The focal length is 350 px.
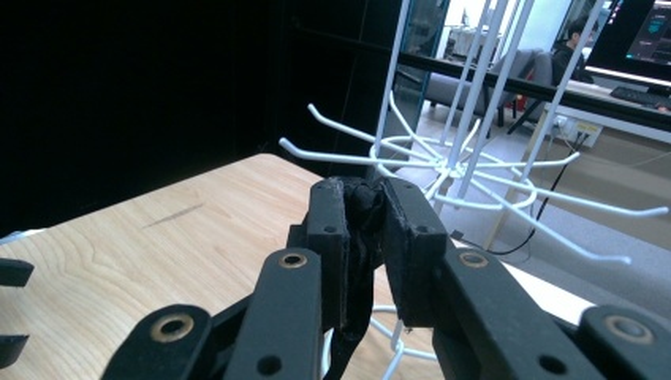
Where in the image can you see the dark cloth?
(361, 238)

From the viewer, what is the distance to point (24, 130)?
0.867m

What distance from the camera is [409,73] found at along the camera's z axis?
153.3 cm

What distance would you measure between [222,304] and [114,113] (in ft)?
3.073

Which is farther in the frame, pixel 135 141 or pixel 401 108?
pixel 401 108

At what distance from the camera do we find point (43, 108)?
88.2 centimetres

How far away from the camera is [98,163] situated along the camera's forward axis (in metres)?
1.045

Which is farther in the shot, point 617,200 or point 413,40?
point 413,40

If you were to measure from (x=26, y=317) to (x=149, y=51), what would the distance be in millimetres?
949

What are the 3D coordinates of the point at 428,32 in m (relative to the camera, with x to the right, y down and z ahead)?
(0.494, -0.832, 1.813)

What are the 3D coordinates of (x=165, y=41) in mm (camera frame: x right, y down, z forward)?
(-528, -461, 1066)

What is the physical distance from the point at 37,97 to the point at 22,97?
28mm

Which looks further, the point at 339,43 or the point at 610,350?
the point at 339,43

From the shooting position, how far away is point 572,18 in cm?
315.1

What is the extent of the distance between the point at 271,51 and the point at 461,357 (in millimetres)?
1463

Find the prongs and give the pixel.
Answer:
(477, 168)

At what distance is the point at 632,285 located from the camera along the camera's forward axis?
151.4 cm

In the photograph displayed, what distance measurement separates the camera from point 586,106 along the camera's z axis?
88.6cm

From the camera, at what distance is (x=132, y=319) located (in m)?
0.320
